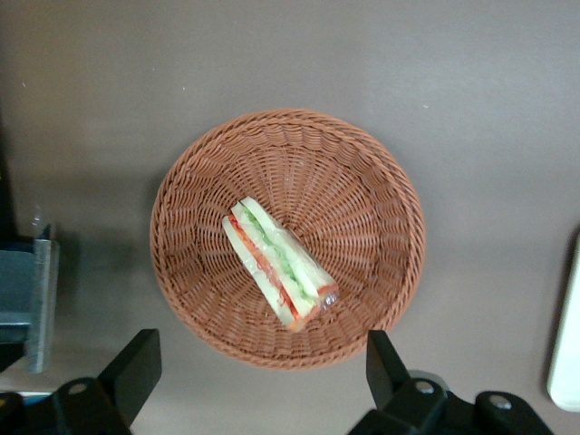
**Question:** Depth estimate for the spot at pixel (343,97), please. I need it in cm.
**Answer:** Depth: 38.3 centimetres.

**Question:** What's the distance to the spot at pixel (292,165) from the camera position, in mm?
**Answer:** I'd say 390 millimetres.

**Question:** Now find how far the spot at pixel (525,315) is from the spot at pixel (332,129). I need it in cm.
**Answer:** Roughly 34.7 centimetres.

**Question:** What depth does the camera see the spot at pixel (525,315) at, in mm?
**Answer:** The depth is 442 millimetres.

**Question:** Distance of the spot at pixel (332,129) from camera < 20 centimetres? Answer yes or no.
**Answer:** No.

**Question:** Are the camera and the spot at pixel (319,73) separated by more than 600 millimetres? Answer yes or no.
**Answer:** No.

